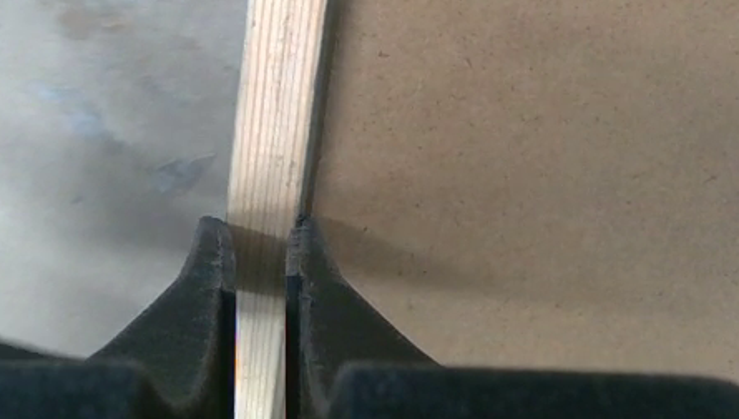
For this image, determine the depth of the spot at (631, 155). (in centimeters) ~20.6 cm.
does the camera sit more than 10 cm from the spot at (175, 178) Yes.
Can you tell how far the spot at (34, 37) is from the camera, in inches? ~9.3 in.
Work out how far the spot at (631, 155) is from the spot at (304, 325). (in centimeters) ~14.1 cm.
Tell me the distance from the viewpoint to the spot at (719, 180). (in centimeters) ~20.6 cm.
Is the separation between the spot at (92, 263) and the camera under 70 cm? Yes.
